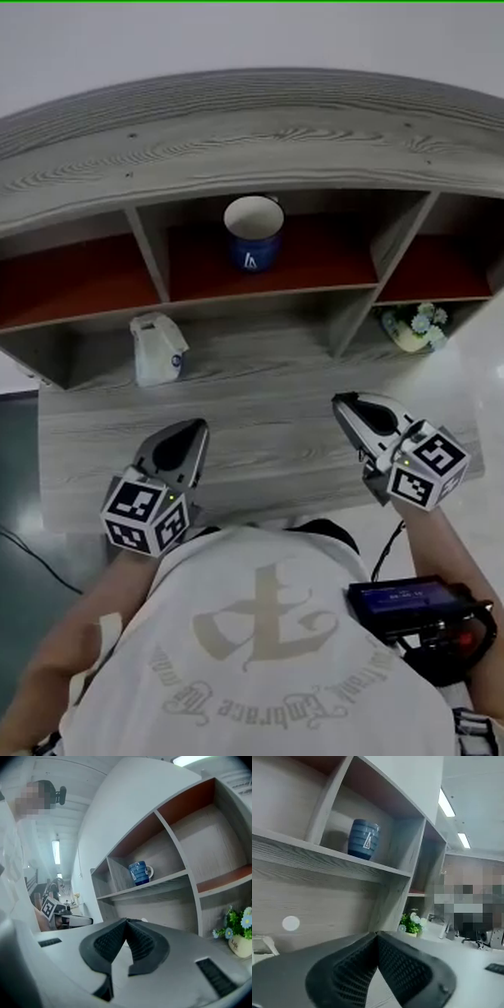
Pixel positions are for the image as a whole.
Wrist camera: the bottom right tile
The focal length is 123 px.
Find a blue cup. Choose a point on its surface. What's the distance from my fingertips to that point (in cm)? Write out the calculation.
Where the fingertips would meet: pixel (388, 924), depth ≈ 11.0 cm
Blue cup: pixel (363, 839), depth ≈ 29.5 cm
Forward = object depth − fingertip depth = 29.5 − 11.0 = 18.5 cm
Right of the fingertips ≈ -4.9 cm
Down from the fingertips ≈ -12.1 cm
Distance = √(forward² + right² + down²) = √(18.5² + (-4.9)² + (-12.1)²) = 22.6 cm
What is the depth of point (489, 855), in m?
3.857
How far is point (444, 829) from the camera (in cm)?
399.2
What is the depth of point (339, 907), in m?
0.396
